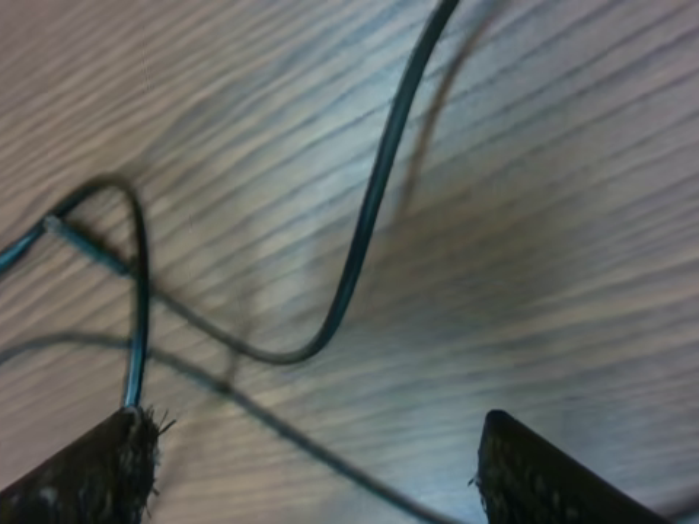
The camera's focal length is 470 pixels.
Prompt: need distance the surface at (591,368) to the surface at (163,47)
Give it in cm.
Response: Around 20.3 cm.

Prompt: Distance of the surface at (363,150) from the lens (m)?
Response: Looks like 0.176 m.

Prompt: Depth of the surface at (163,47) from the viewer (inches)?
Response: Roughly 7.1 in.

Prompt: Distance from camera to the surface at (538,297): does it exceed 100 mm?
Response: yes

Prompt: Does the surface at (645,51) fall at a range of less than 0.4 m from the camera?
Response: yes

